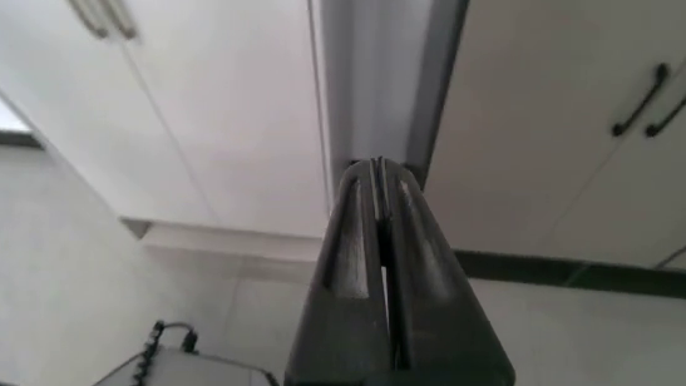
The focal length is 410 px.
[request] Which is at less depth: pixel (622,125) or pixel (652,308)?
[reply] pixel (622,125)
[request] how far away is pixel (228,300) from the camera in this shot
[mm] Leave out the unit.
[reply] 1035
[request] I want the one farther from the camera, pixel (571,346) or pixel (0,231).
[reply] pixel (0,231)
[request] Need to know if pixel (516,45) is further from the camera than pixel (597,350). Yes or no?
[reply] no
